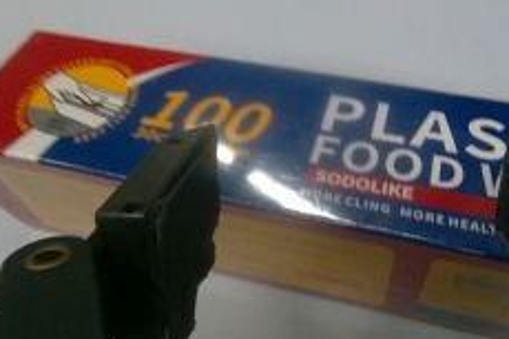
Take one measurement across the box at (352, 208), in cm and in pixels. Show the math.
Real size ≈ 6.8 cm
Edge pixels: (339, 297), (372, 82)
Size in pixels = √((372 - 339)² + (297 - 82)²) = 218 px
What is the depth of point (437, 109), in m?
0.139
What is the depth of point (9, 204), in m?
0.168
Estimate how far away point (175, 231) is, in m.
0.074
